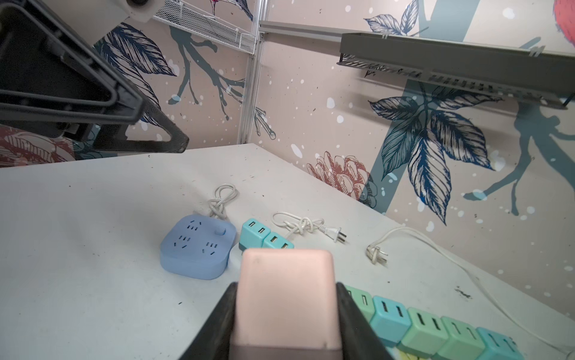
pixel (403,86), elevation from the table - 324 mm
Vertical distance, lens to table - 269 mm
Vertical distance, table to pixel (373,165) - 107 mm
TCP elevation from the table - 186 mm
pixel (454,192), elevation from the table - 126 mm
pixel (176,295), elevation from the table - 0 mm
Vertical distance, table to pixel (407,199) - 60 mm
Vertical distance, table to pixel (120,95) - 239 mm
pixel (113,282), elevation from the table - 0 mm
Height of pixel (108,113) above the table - 230 mm
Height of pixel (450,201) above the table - 101 mm
